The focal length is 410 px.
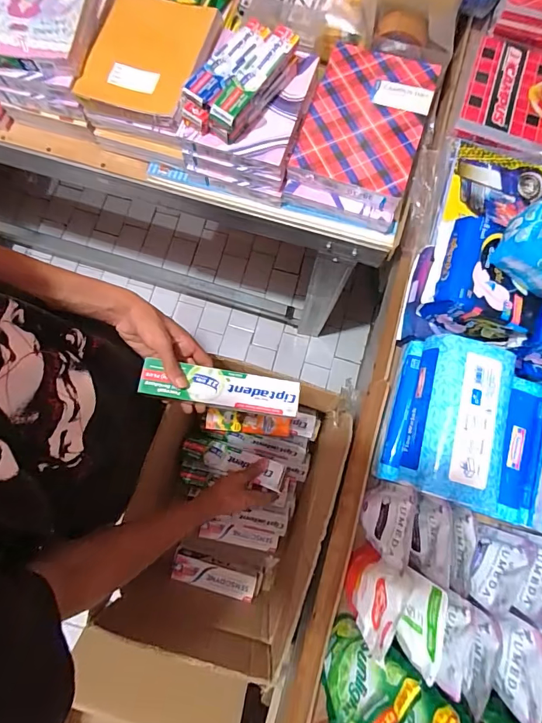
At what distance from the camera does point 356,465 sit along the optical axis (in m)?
0.616

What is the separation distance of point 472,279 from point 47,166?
2.385 ft

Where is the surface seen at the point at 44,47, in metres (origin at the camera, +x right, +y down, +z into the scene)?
(-0.325, -0.452, 0.551)

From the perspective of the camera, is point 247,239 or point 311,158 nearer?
point 311,158

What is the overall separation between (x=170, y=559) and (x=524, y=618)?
0.604 m

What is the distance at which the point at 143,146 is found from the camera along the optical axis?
0.640 meters

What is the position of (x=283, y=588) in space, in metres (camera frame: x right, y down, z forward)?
(0.023, 0.391, 0.758)

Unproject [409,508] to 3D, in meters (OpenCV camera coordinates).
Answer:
(0.159, 0.164, 0.483)

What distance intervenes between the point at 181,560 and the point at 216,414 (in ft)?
0.961

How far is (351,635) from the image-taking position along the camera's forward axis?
1.752 feet

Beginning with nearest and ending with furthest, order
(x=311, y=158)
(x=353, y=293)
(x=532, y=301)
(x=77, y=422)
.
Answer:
(x=77, y=422)
(x=532, y=301)
(x=311, y=158)
(x=353, y=293)

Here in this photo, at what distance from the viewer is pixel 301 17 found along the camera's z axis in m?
0.645

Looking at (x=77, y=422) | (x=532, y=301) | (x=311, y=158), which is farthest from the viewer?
(x=311, y=158)

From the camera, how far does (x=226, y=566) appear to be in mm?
838

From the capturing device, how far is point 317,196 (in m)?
0.619

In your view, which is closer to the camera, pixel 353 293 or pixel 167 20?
pixel 167 20

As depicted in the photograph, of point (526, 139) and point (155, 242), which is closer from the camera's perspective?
point (526, 139)

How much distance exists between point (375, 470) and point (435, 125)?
57.7 centimetres

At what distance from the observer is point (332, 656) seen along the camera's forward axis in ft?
1.717

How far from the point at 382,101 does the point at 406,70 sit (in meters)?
0.072

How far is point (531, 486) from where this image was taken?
0.548m

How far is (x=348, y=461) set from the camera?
2.073 feet

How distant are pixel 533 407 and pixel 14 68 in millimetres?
882
